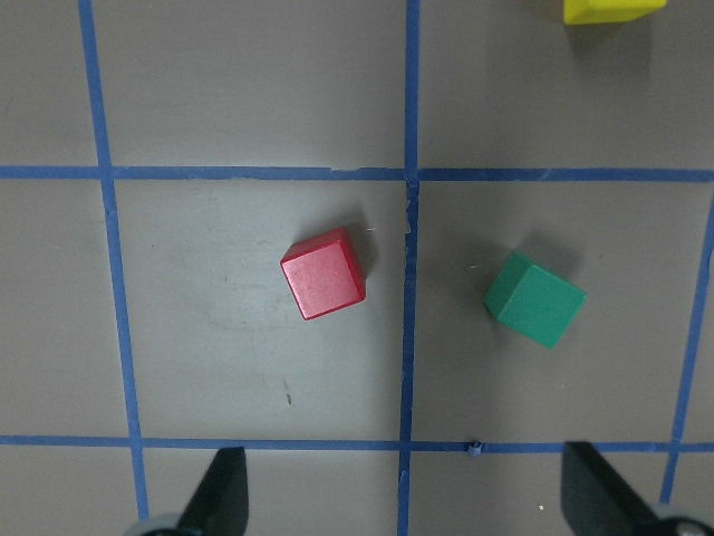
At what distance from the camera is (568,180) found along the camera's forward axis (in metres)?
0.402

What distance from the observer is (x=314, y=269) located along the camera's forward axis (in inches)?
14.54

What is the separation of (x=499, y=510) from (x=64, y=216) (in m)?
0.455

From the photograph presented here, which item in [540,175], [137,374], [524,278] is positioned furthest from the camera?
[137,374]

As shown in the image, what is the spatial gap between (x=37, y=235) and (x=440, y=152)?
327 mm

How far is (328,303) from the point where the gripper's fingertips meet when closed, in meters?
0.221

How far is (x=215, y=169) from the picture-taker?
40.2 cm

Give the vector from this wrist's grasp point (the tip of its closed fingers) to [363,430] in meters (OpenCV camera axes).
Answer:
(-0.010, 0.084, 0.297)

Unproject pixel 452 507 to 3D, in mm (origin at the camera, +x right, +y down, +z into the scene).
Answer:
(85, 219, 477)

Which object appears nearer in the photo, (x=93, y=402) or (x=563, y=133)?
(x=563, y=133)

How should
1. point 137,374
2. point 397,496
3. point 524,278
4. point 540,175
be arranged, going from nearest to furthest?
point 524,278 < point 540,175 < point 137,374 < point 397,496

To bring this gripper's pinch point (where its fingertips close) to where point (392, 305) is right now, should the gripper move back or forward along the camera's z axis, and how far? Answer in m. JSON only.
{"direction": "forward", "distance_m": 0.269}

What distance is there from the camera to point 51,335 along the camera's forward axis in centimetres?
43.7

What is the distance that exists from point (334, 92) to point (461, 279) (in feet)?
0.582

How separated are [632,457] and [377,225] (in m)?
0.311

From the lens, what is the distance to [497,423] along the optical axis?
0.455 meters

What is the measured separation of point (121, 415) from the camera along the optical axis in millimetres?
456

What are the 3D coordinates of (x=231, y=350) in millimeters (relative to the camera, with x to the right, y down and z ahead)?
(-109, 68, 440)

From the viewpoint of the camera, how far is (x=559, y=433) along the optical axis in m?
0.457

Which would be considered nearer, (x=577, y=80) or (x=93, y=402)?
(x=577, y=80)

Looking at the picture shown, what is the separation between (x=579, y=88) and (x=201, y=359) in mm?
370

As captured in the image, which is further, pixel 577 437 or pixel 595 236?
pixel 577 437

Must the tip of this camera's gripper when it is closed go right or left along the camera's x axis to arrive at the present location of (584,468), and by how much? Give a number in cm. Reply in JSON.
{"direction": "right", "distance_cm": 4.4}

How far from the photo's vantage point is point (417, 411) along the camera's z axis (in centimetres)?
45.2

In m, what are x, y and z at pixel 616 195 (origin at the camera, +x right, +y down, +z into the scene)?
(0.200, -0.058, 0.404)

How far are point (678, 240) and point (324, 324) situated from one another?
29.4 cm

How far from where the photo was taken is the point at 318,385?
0.447 meters
